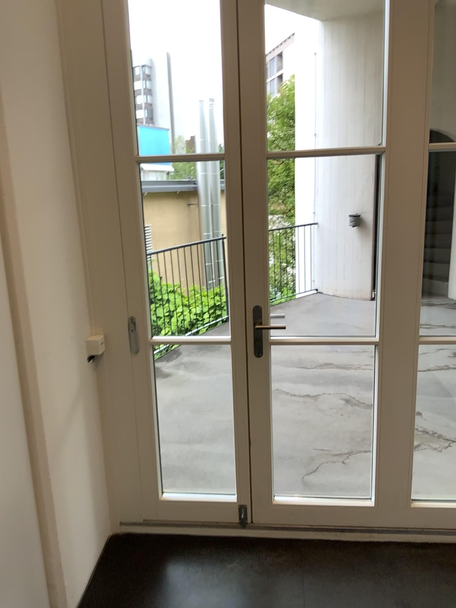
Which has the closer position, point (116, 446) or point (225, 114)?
point (225, 114)

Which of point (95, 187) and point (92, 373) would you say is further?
point (92, 373)

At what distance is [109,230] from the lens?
2.14 meters

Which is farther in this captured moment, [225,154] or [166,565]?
[166,565]

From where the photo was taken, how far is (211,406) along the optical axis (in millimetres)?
3697

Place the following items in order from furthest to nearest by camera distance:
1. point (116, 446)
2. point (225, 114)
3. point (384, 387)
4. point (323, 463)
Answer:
point (323, 463) → point (116, 446) → point (384, 387) → point (225, 114)

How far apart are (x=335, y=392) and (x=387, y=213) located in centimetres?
217

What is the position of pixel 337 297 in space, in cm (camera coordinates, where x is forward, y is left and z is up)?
(482, -105, 0)

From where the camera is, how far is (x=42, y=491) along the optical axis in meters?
1.78

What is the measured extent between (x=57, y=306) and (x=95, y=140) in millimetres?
705

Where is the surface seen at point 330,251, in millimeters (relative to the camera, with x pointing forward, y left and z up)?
(4777, -973, 430)

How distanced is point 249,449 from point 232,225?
3.32 feet

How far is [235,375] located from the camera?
2223 millimetres

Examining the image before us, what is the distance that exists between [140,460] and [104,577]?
49 centimetres

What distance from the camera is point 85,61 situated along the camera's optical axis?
1999 millimetres

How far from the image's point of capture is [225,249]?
2.12 m

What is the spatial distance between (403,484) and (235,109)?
1.78m

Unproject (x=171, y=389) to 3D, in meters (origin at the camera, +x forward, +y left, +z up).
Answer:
(3.80, 0.42, -0.69)

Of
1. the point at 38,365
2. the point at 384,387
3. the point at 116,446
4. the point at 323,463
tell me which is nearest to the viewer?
the point at 38,365

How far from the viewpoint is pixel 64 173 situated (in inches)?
77.8

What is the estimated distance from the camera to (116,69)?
6.55 ft

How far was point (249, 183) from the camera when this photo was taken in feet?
6.71

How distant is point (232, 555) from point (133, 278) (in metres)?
1.31
